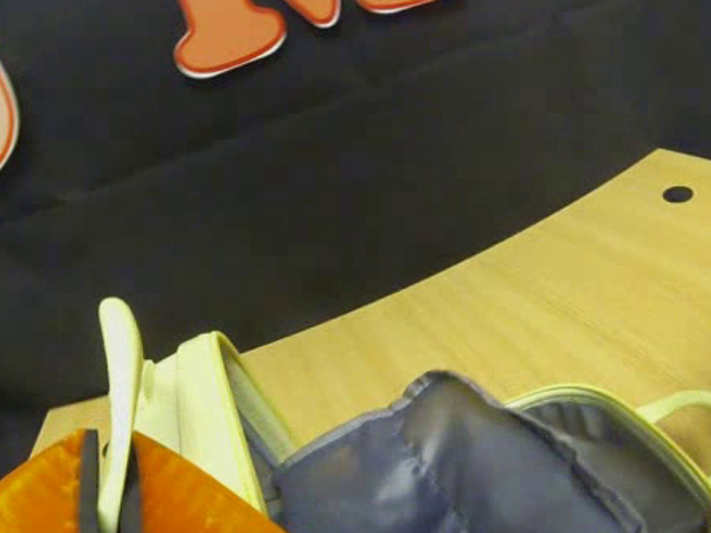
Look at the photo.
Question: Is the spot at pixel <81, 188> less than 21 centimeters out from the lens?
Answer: No.

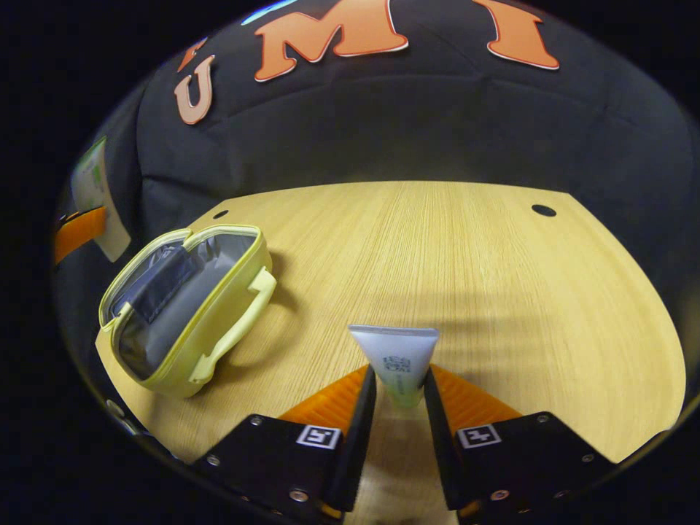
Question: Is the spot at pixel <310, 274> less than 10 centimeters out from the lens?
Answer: No.

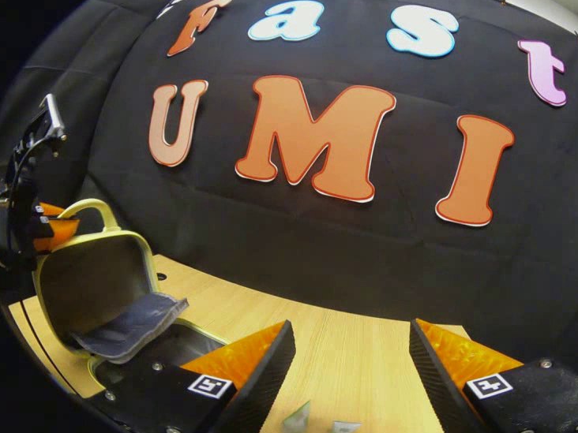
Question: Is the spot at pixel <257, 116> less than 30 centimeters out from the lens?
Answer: No.

